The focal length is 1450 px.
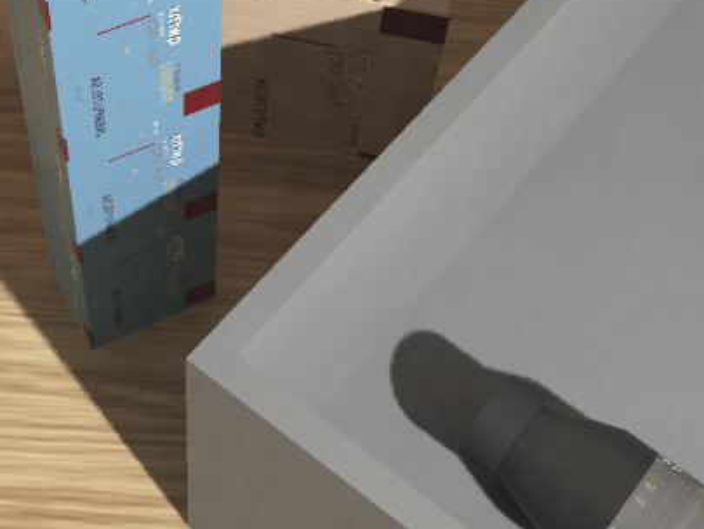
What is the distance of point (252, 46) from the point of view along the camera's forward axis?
0.488 m

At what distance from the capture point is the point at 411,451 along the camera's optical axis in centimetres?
47.5

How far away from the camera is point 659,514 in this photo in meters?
0.427

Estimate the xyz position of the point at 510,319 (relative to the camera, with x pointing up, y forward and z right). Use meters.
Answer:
(-0.019, 0.503, 0.055)

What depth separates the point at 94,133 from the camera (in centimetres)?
38.3

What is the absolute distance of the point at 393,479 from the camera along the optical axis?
13.56 inches

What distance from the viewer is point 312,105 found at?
0.511 m

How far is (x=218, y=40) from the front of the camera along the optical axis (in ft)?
1.236

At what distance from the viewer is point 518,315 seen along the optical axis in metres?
0.504

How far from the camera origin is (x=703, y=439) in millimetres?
487
